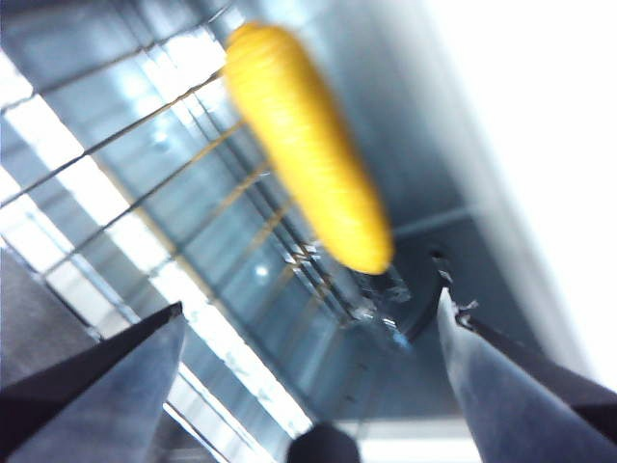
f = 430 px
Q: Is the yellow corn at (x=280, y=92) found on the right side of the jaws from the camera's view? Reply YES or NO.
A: NO
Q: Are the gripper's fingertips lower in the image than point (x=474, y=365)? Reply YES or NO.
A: NO.
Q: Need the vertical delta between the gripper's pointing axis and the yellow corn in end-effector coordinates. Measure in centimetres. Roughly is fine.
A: Aligning the fingers with the yellow corn, as seen in the wrist camera, takes a vertical move of 6 cm up.
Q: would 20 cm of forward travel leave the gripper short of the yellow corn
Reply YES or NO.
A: NO
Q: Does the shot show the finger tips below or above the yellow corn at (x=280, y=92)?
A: In the shot, the finger tips are below the yellow corn at (x=280, y=92).
